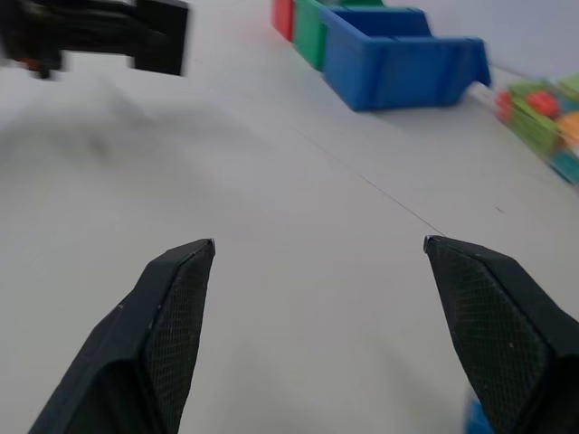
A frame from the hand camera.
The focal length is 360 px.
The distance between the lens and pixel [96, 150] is 29.0 cm.
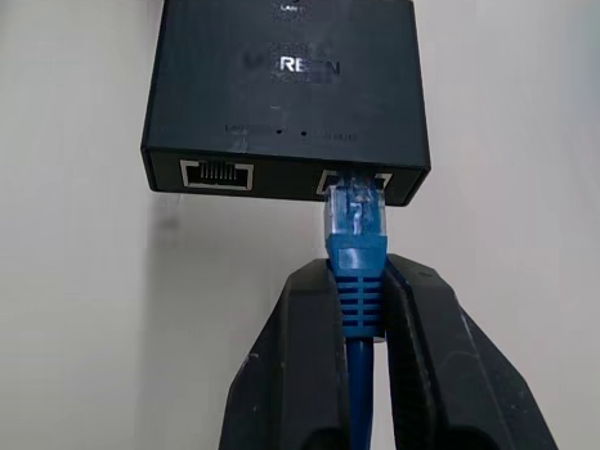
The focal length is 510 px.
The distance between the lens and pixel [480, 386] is 6.3 cm.
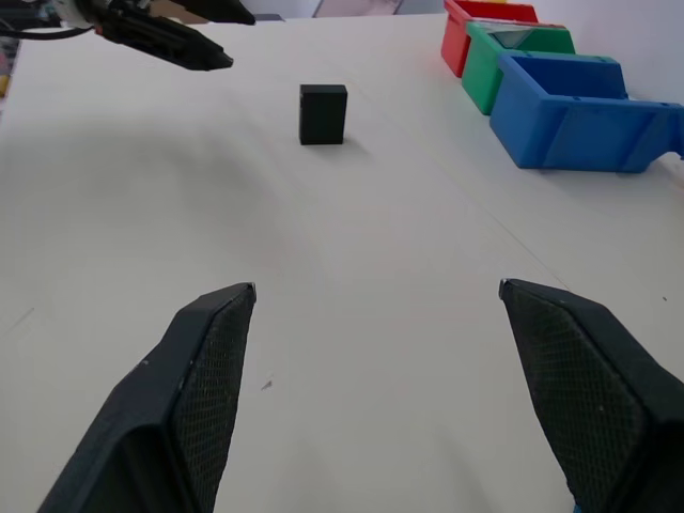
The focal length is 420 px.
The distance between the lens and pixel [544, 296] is 8.4 cm.
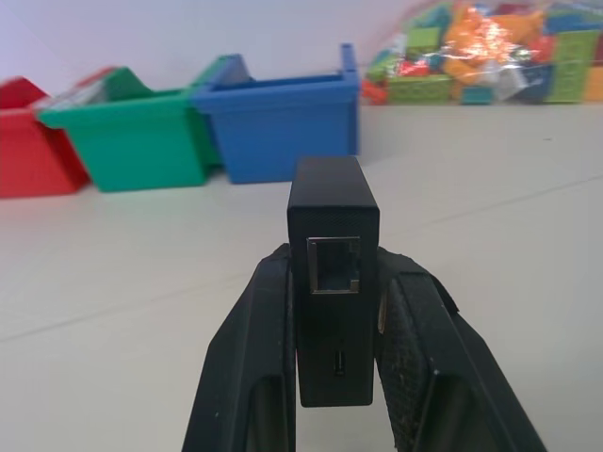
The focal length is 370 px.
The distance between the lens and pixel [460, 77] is 43.5 cm.
